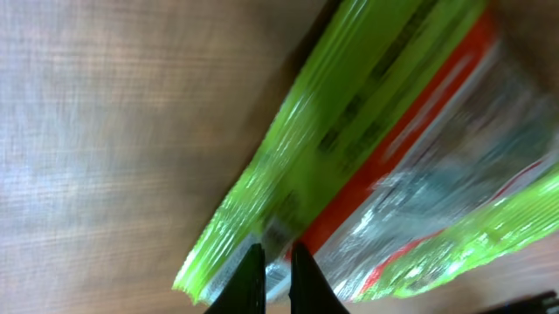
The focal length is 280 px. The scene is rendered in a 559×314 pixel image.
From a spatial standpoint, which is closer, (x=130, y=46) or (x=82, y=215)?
(x=130, y=46)

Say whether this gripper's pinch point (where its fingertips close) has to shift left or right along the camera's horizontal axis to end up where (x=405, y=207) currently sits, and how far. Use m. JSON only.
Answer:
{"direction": "right", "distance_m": 0.047}

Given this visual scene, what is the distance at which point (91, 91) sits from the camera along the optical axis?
0.070m

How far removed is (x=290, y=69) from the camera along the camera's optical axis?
8.0 cm

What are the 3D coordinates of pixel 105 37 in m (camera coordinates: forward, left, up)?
(0.063, 0.040, 0.027)

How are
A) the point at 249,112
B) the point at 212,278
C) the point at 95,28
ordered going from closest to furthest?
1. the point at 95,28
2. the point at 249,112
3. the point at 212,278

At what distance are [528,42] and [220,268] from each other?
0.467 feet

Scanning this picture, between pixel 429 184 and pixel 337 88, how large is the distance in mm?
50

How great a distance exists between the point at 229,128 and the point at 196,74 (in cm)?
1.9

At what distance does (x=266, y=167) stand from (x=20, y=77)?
67mm

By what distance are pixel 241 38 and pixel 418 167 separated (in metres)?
0.067

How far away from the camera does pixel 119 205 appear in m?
0.094

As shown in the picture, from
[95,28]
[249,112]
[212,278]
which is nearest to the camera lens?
[95,28]

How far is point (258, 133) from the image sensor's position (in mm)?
91

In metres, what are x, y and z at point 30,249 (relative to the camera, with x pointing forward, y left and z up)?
(0.096, 0.085, -0.031)

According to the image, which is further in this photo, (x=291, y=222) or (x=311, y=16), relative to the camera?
(x=291, y=222)

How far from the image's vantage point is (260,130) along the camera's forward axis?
91mm

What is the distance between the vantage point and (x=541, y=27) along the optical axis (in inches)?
3.68

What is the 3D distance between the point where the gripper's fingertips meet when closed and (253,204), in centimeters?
2.1

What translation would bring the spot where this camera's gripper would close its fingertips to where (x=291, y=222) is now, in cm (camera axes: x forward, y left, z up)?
(0.9, -0.5, 1.0)

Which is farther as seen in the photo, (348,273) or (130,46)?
(348,273)

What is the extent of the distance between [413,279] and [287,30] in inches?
6.18

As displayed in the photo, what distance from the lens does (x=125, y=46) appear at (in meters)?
0.066

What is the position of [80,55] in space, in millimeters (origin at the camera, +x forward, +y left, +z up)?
(64, 46, 24)

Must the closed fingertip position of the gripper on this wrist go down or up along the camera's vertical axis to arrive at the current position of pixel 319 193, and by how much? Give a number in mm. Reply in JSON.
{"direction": "up", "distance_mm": 22}

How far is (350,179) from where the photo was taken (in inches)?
3.64

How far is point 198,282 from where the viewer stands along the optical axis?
0.127 metres
